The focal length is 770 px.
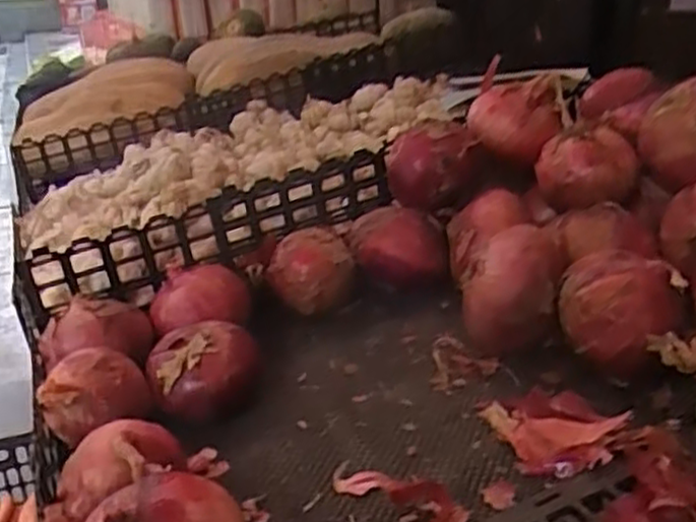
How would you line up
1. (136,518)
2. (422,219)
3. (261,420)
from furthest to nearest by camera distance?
(422,219) > (261,420) > (136,518)

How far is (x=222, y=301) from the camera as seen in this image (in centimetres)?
70.7

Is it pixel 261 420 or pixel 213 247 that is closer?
pixel 261 420

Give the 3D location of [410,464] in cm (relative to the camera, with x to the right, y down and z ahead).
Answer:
(4.6, 14.8, 55.6)

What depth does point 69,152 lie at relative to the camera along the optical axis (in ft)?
4.267

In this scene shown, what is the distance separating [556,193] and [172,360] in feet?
1.248

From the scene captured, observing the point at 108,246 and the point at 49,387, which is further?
the point at 108,246

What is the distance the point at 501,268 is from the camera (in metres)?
0.721

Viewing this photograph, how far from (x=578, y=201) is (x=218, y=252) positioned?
0.371 metres

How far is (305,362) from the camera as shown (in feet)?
2.298

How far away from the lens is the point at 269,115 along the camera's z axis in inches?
54.02

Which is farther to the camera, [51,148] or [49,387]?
[51,148]

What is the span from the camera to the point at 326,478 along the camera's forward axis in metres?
0.554

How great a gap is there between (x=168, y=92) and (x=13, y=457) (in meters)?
1.016

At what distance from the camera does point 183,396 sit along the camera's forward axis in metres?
0.628

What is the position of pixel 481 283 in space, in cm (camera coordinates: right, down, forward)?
(12.5, 2.1, 72.2)

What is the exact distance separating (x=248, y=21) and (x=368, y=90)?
837 millimetres

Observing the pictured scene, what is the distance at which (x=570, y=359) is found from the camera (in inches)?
24.45

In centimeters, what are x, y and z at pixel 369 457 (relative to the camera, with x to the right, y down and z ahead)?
(1.6, 14.6, 57.0)

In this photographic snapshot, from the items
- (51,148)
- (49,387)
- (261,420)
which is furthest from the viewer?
(51,148)

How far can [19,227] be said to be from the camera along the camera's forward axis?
105.3cm

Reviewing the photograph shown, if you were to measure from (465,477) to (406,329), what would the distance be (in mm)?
223

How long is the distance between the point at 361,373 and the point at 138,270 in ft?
0.865
